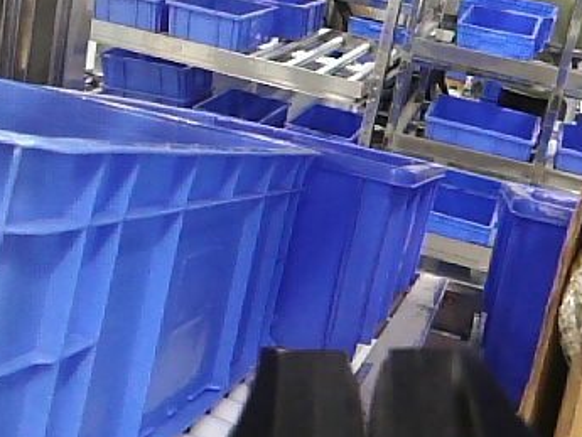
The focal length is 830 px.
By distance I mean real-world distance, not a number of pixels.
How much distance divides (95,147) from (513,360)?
457 millimetres

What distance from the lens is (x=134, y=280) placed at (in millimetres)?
363

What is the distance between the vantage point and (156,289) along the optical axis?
383 mm

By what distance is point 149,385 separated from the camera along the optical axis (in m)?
0.397

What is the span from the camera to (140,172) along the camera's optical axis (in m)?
0.332

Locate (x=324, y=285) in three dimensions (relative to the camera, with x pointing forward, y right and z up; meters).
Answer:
(0.656, 0.027, -0.053)

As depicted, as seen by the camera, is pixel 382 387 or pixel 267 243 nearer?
pixel 382 387

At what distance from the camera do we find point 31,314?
0.961 feet

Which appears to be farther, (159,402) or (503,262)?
(503,262)

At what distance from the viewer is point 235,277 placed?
0.512m

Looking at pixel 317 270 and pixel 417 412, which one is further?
pixel 317 270

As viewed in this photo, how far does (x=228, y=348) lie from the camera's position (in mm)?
525

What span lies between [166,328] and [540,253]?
0.324m

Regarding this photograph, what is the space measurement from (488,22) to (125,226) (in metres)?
2.547

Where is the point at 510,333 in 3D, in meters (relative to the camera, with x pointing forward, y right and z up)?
(0.649, 0.172, -0.090)

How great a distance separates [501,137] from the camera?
8.669ft

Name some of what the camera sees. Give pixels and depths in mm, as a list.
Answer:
- tall blue bin [31, 314]: 293 mm

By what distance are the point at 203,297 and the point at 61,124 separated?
0.269 meters
